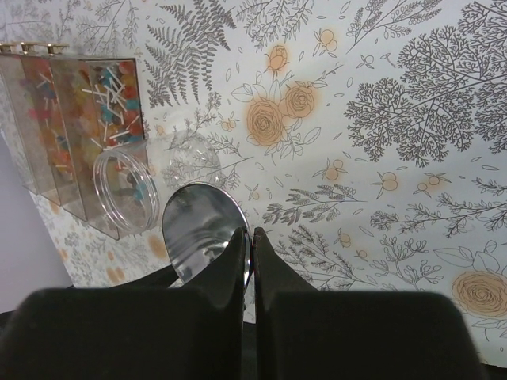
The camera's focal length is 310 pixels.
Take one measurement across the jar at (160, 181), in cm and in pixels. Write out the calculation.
Real size ≈ 12.9 cm
Endpoints: (99, 197), (219, 166)
Apparent size = sqrt((219 - 99)^2 + (197 - 166)^2) = 124 px
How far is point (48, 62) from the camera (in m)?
0.346
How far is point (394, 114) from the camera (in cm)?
22.0
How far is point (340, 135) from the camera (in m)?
0.249
